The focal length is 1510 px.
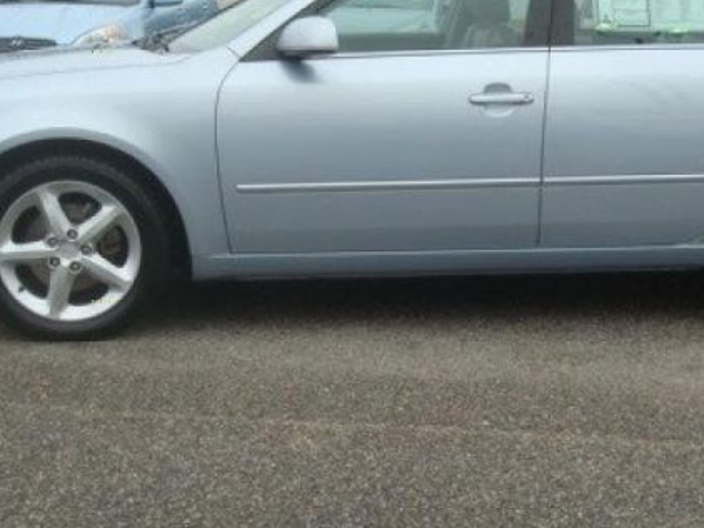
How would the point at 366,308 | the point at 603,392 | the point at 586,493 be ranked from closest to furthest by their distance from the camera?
the point at 586,493
the point at 603,392
the point at 366,308

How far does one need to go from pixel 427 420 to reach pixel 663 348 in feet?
4.01

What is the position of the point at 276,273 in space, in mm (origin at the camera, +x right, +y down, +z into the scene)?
(-270, 35, 5418)

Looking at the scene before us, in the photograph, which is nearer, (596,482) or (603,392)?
(596,482)

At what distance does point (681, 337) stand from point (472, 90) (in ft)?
3.86

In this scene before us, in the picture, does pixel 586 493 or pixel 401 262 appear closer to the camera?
pixel 586 493

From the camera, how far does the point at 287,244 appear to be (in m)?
5.37

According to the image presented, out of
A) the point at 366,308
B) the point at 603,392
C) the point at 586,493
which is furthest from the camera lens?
the point at 366,308

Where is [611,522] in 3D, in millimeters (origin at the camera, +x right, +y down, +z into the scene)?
(629, 627, 3663)

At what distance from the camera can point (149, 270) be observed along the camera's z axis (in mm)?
5325

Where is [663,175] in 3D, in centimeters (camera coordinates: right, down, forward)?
(112, -32, 539)

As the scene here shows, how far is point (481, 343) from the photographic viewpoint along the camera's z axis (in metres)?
5.35

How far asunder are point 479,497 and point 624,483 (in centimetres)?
40

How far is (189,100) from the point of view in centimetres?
527

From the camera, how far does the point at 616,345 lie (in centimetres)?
533

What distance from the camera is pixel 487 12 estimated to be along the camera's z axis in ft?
17.9

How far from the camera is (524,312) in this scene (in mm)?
5819

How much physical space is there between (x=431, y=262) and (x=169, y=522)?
2.01 metres

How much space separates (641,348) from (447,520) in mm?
1817

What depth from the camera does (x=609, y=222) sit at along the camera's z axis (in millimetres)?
5424

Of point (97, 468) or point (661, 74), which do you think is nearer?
point (97, 468)

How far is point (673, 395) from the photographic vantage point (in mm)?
4710

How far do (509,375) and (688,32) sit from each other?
5.06 feet
